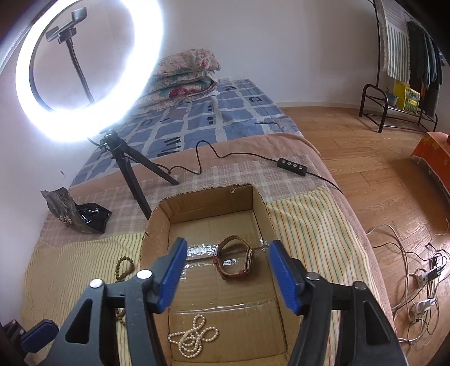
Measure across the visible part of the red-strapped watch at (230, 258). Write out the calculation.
Actual size ≈ 5.6 cm
Edges: (215, 267), (251, 248)
Apparent size = sqrt((251 - 215)^2 + (267 - 248)^2) = 41 px
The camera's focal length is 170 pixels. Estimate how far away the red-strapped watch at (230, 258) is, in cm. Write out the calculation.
Depth = focal length * actual size / apparent size = 170 * 5.6 / 41 = 23.2 cm
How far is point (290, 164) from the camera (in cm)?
35.9
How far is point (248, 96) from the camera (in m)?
0.830
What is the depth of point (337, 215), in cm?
26.0
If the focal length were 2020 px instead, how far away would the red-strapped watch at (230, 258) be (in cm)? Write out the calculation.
Depth = focal length * actual size / apparent size = 2020 * 5.6 / 41 = 275.9 cm
